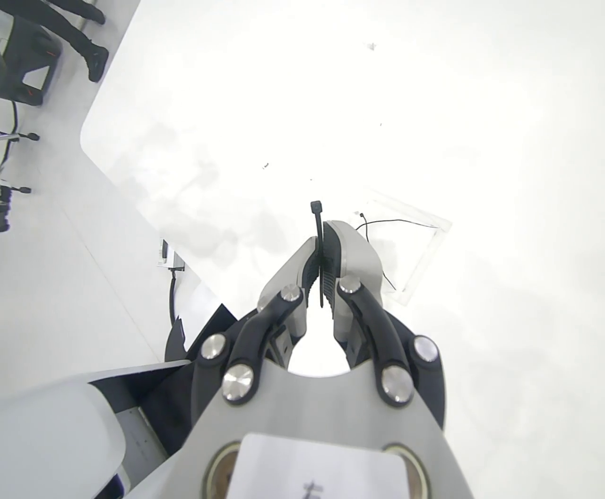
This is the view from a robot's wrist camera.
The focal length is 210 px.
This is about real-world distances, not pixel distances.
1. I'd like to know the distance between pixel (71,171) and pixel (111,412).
approximately 2292 mm
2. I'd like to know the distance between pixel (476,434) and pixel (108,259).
approximately 2076 mm
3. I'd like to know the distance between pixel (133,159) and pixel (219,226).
approximately 254 mm
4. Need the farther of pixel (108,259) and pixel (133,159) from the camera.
pixel (108,259)
